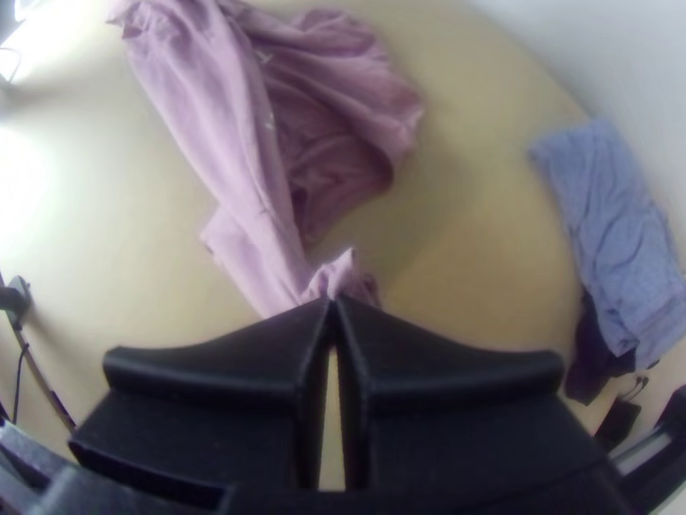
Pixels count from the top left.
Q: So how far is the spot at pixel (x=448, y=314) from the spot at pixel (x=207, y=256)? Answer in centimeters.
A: That's roughly 22.4 centimeters.
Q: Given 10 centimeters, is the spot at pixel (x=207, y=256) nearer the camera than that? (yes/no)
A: no
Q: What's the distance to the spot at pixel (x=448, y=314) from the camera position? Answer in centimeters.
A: Roughly 29.0 centimeters.
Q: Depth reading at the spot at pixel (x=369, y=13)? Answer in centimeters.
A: The depth is 34.5 centimeters.
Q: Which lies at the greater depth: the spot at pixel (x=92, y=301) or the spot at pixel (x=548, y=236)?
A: The spot at pixel (x=548, y=236) is the more distant one.
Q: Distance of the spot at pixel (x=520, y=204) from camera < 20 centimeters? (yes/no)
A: no
